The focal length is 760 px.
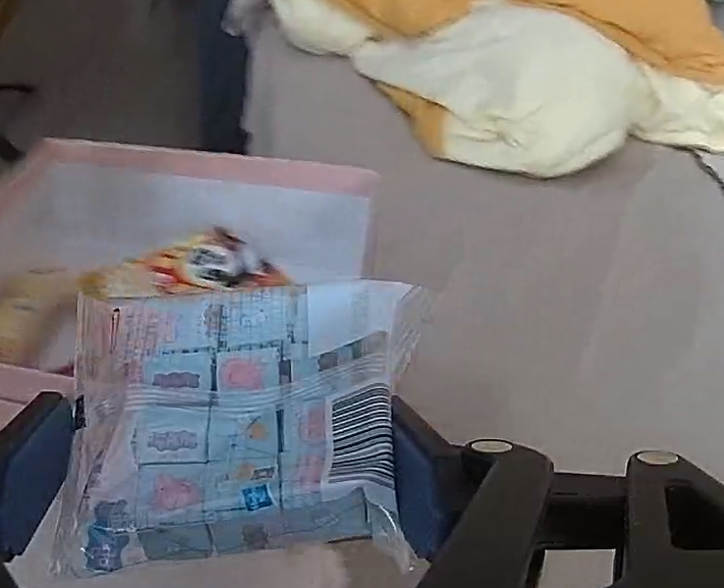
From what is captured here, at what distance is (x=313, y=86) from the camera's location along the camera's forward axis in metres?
0.941

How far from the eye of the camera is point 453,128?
742mm

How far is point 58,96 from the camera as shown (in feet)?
6.493

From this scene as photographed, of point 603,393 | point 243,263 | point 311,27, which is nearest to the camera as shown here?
point 243,263

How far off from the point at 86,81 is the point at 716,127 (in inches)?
72.46

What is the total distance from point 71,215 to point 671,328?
44.1 cm

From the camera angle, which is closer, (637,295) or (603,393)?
(603,393)

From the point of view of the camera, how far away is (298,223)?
418 mm

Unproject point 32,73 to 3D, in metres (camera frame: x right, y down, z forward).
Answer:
(-1.007, -0.680, 2.116)

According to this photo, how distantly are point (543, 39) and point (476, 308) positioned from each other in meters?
0.328

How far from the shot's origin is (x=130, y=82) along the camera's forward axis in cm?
209.2

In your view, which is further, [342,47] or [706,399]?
[342,47]

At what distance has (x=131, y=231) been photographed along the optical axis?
16.71 inches

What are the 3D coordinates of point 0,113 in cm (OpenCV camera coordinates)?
(-96.9, -48.5, 184.5)

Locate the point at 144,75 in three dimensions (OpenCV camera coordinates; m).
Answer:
(-0.642, -0.653, 2.138)

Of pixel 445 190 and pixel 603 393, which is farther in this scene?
pixel 445 190

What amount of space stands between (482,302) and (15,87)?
6.078 feet

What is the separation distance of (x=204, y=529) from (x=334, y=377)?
35mm

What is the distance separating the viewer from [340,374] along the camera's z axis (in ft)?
0.443

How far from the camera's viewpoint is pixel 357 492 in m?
0.122

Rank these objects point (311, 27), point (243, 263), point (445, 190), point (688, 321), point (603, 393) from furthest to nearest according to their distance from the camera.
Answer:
point (311, 27) > point (445, 190) > point (688, 321) > point (603, 393) > point (243, 263)

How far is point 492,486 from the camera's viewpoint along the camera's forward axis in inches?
3.46

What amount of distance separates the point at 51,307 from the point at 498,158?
47.4cm
